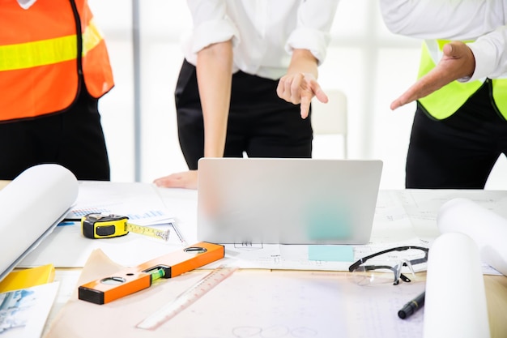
- the black trousers at pixel 244,121/the yellow measuring tape closer to camera: The yellow measuring tape.
- measured depth of the laptop: 1.76 meters.
- camera-to-blue sticky note at pixel 331,253 distance: 1.74 meters.
- camera range to the orange spirit level: 1.58 meters.
- camera range to the clear plastic ruler: 1.53 meters.
- which farther point 198,129 vs point 429,213: Point 198,129.
- spatial distance the clear plastic ruler at pixel 186,297 to the orange spirit level at pixel 151,272: 0.09 meters.
